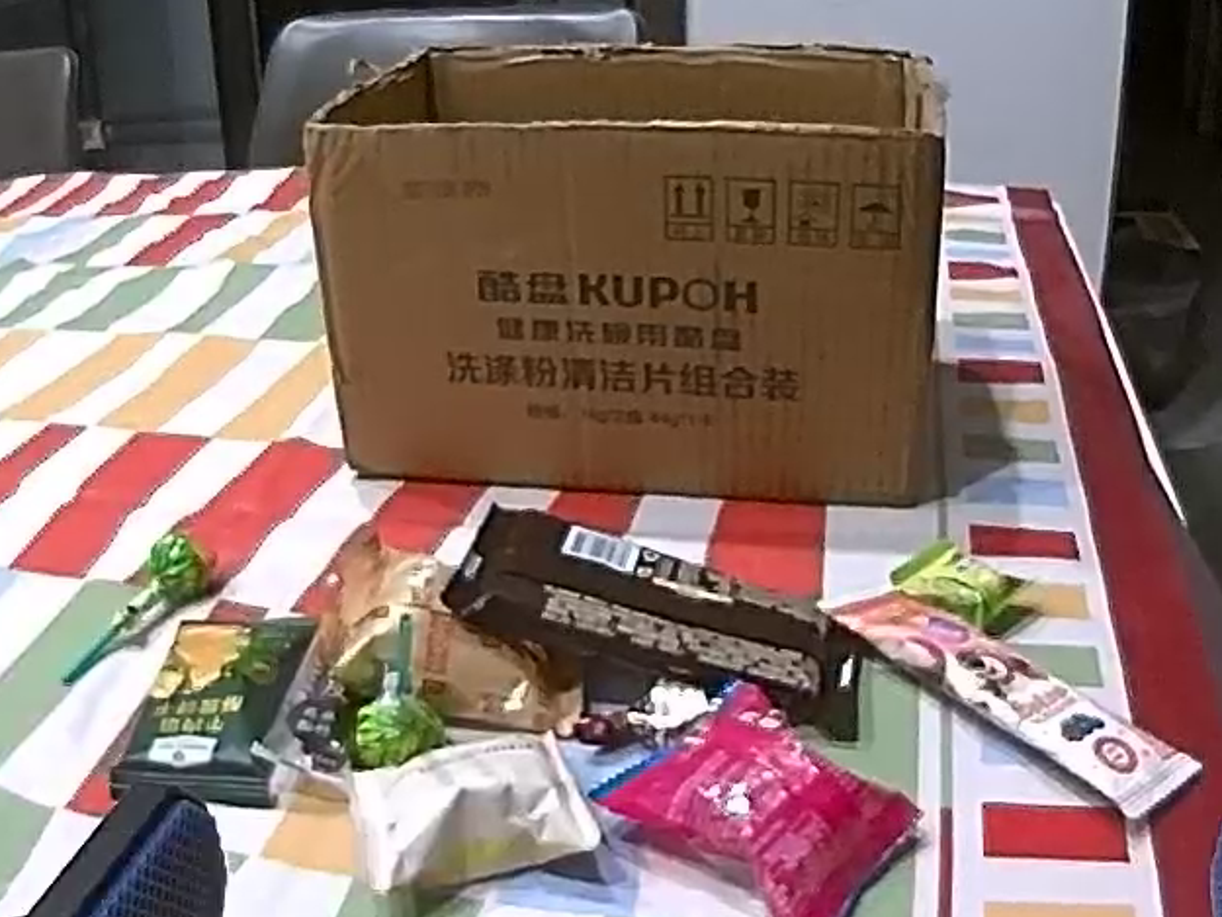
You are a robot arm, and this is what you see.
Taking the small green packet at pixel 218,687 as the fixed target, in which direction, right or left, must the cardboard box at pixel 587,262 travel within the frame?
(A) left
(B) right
A

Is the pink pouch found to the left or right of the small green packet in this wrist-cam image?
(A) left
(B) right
B

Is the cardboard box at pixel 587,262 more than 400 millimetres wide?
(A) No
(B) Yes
A

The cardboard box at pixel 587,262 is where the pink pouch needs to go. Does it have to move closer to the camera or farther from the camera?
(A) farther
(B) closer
A

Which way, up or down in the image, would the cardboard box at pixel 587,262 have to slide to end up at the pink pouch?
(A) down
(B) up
A

